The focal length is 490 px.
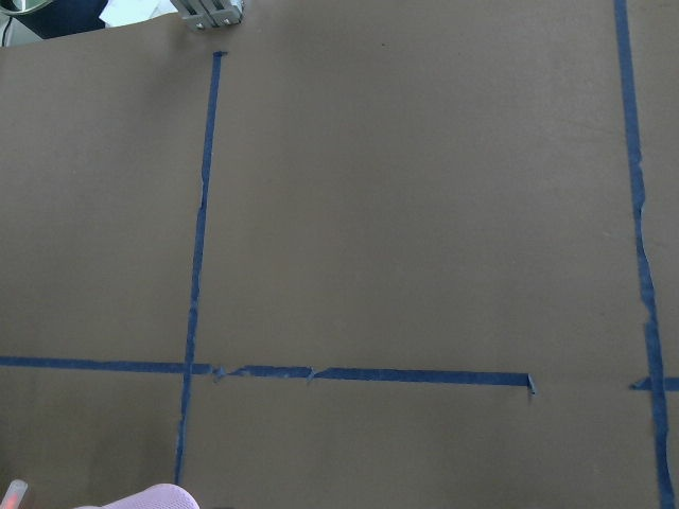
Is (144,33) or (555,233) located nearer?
(555,233)

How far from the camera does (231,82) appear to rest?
0.532 meters

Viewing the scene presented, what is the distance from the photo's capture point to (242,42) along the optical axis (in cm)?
54.0

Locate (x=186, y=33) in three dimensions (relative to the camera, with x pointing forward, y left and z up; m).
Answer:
(0.564, 0.178, 0.253)

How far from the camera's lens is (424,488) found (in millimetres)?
391

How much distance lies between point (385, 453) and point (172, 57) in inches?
18.85

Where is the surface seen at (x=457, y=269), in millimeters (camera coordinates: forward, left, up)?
(424, -101, -15)

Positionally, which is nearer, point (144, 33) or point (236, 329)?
point (236, 329)

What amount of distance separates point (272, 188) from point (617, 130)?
315 millimetres

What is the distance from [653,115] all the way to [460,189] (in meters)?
0.168

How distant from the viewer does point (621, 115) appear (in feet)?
1.367

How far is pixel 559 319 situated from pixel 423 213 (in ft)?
0.469

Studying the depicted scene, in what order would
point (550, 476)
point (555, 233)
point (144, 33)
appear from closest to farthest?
point (550, 476) → point (555, 233) → point (144, 33)

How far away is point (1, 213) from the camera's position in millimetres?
579

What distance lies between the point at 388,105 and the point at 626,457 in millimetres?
356

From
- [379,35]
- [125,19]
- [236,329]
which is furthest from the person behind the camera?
[125,19]

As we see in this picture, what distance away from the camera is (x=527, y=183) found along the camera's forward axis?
424mm

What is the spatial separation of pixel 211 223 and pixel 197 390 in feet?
0.539

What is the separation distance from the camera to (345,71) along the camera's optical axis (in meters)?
0.497

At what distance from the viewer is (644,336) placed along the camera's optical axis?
1.230 ft

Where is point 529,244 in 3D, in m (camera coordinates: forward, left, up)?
(0.412, -0.159, 0.007)

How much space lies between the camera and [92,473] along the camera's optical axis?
47.0 cm

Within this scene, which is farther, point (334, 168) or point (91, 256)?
point (91, 256)
